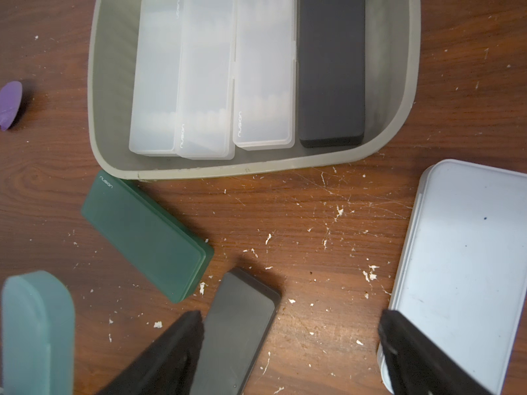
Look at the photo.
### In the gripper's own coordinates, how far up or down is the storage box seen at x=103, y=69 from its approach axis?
The gripper should go 0.099 m up.

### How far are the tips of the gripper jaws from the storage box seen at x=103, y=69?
About 0.358 m straight-line.

